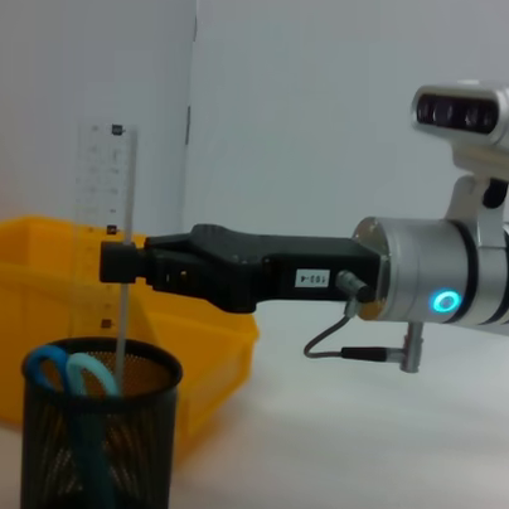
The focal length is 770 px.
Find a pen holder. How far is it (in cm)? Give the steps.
Location: (97, 450)
Edge pixels: (22, 451), (171, 454)
Size in pixels = √((171 − 22)² + (454 − 451)²) = 149 px
Actual size ≈ 7.5 cm
Distance = focal length × actual size ÷ size in pixels = 770 × 7.5 ÷ 149 = 38.8 cm
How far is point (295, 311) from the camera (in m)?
0.82
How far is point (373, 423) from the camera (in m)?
0.58
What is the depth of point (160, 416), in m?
0.38
